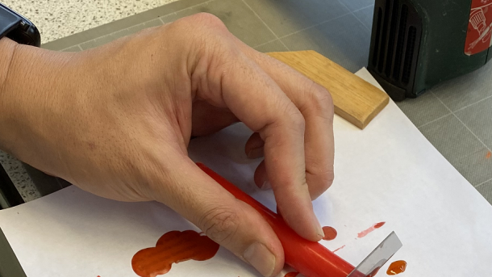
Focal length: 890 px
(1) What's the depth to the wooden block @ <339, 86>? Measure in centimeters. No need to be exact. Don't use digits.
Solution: Fifty-seven centimetres
